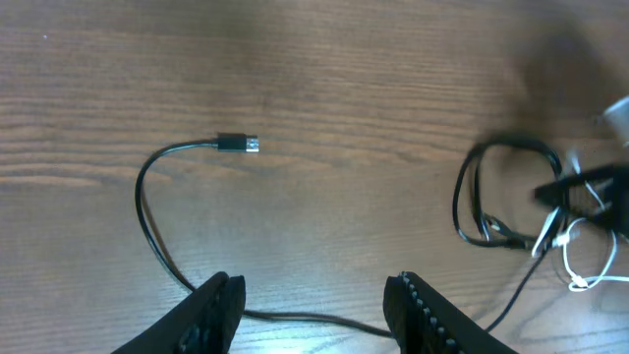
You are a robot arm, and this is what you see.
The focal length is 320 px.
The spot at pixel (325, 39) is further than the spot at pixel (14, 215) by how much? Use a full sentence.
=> The additional distance from the camera to the spot at pixel (325, 39), beyond the spot at pixel (14, 215), is 3.1in.
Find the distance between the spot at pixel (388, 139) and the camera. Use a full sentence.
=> In camera coordinates, the spot at pixel (388, 139) has a depth of 14.3in.
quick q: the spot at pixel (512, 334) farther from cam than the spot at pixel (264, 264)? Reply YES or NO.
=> YES
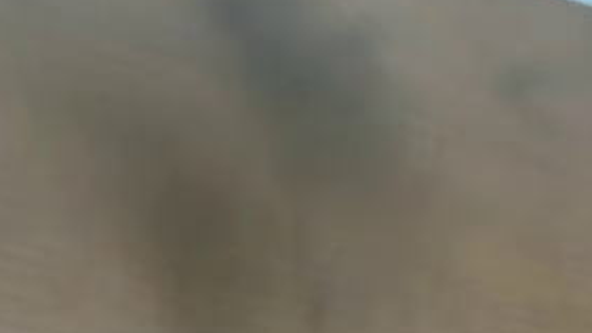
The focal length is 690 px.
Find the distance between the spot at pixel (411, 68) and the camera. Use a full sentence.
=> In camera coordinates, the spot at pixel (411, 68) has a depth of 16.9in.
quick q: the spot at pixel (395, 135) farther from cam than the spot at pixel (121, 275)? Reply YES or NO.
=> YES
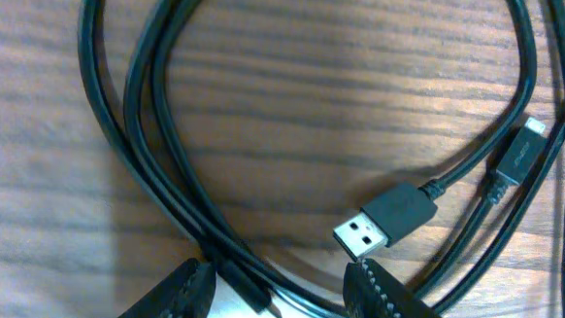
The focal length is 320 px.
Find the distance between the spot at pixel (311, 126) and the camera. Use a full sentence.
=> In camera coordinates, the spot at pixel (311, 126) has a depth of 4.2in.
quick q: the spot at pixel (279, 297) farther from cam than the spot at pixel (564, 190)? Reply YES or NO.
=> NO
